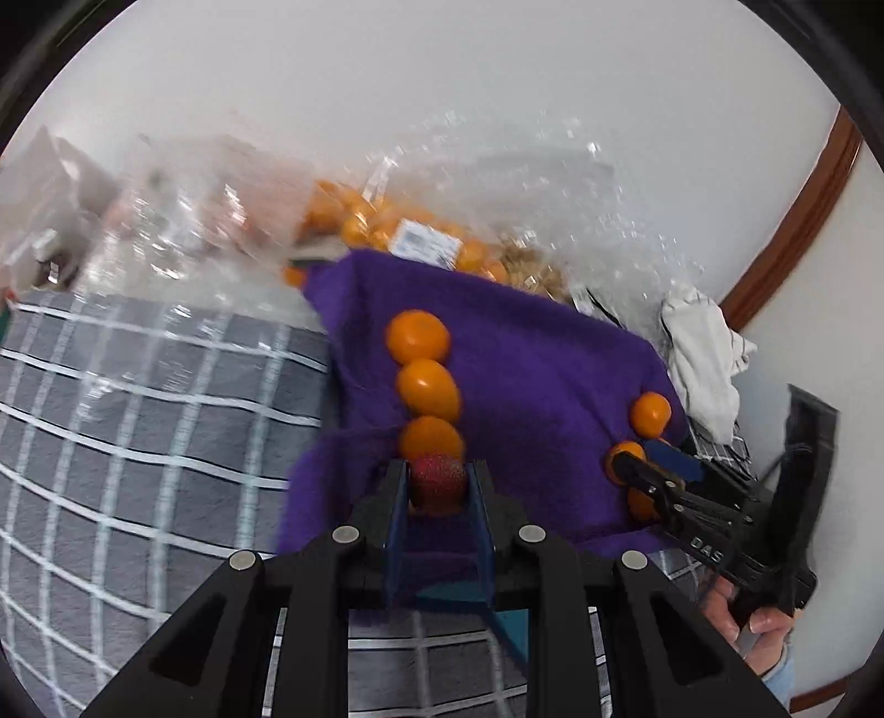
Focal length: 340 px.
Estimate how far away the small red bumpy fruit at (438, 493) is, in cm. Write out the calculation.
True span ≈ 2.1 cm
Endpoints: (438, 454), (438, 516)
Span in pixels = 516 - 454 = 62 px
Distance = focal length × true span / span in pixels = 340 × 2.1 / 62 = 11.5 cm
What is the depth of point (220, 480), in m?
0.14
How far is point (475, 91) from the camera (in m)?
0.25
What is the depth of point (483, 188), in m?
0.31
